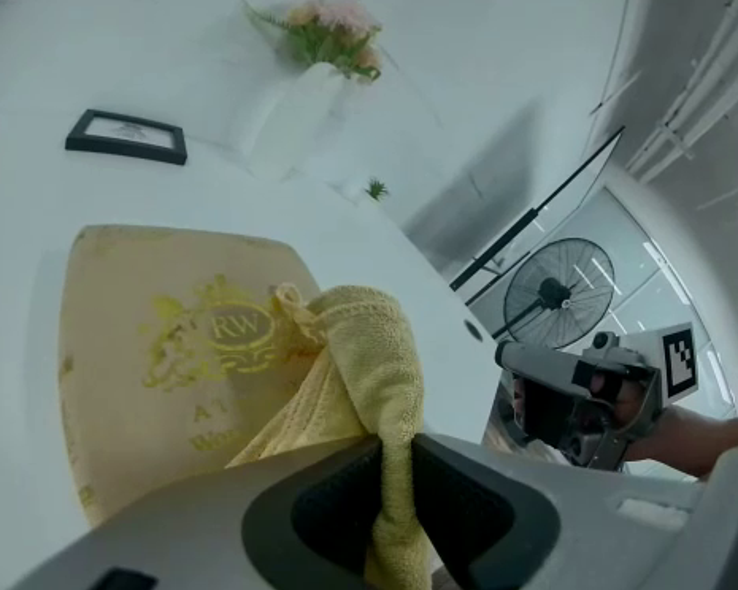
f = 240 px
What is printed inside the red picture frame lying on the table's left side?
The frame is black, not red.
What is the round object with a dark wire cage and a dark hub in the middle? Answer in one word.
Fan
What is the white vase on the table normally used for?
It is normally used for holding flowers.
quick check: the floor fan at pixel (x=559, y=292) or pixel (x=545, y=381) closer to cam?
Pixel (x=545, y=381) is closest.
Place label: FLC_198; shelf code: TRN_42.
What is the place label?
The place label is FLC_198.
